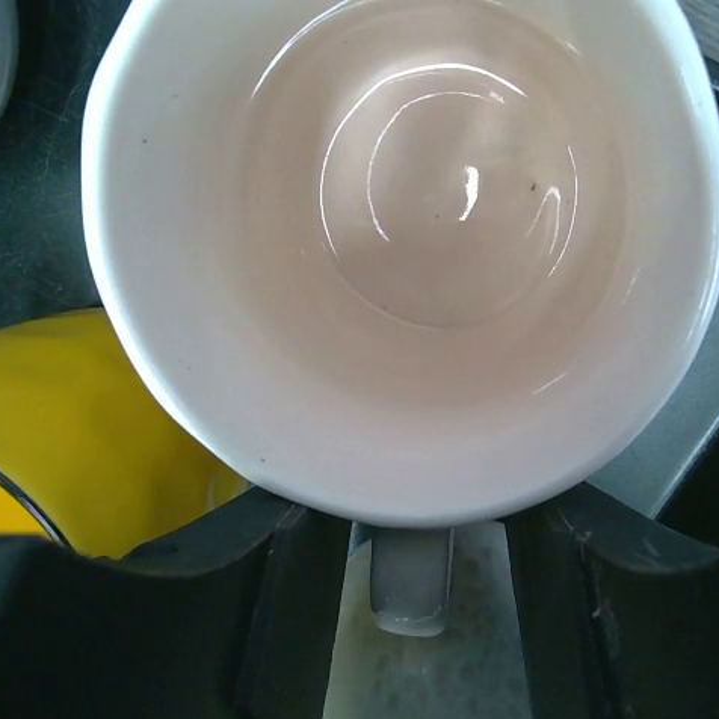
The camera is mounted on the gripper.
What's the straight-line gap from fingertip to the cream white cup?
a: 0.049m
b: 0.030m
a

